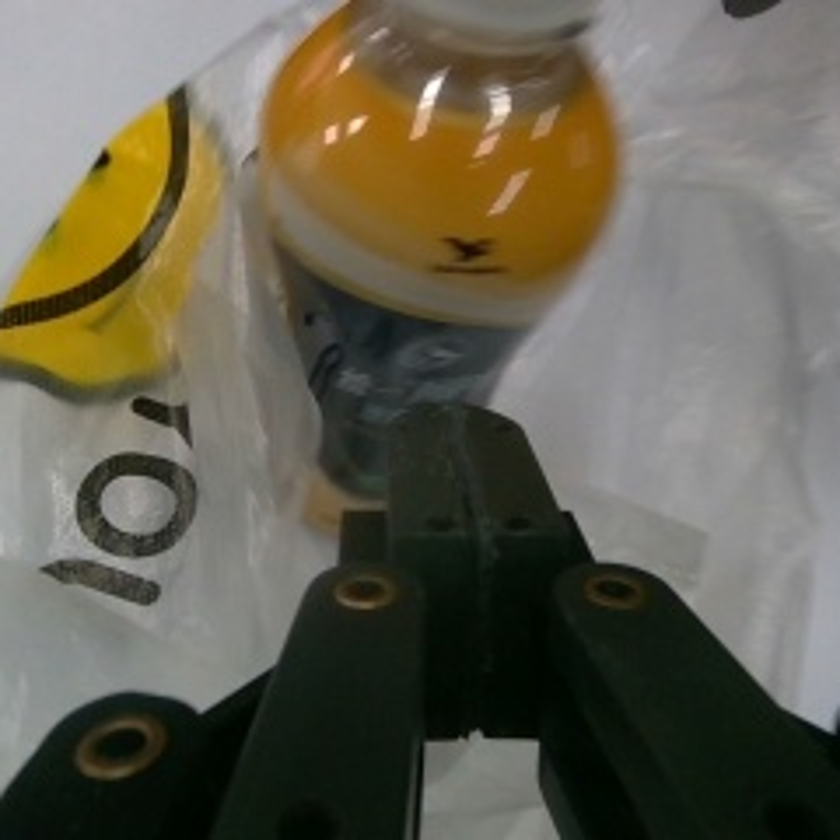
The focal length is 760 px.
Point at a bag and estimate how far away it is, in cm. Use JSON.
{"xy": [106, 526], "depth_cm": 20.1}
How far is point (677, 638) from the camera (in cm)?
6.5
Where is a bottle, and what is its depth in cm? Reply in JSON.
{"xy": [439, 194], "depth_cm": 10.7}
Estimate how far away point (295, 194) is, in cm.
11.3
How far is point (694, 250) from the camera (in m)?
0.280
